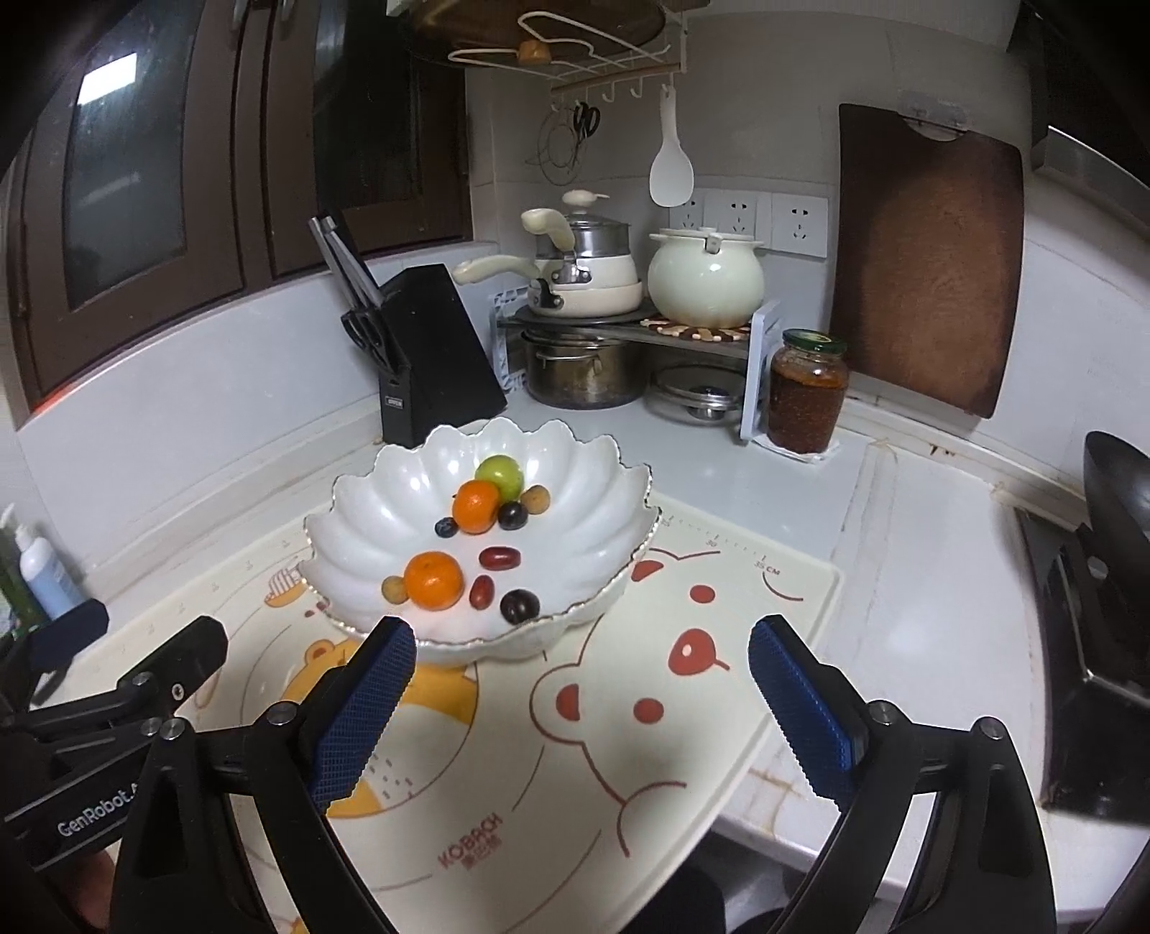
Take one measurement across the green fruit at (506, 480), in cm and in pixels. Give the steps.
True size ~ 4.8 cm
Edge pixels: (484, 459), (520, 494)
Apparent size = sqrt((520 - 484)**2 + (494 - 459)**2) = 50 px
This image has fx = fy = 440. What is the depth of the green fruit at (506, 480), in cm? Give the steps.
Distance from the camera = focal length * true size / apparent size = 440 * 4.8 / 50 = 42.2 cm
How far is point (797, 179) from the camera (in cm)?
45.3
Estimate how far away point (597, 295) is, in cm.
56.4
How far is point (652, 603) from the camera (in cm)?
33.3
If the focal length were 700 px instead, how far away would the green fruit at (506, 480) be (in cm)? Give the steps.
Distance from the camera = focal length * true size / apparent size = 700 * 4.8 / 50 = 67.2 cm
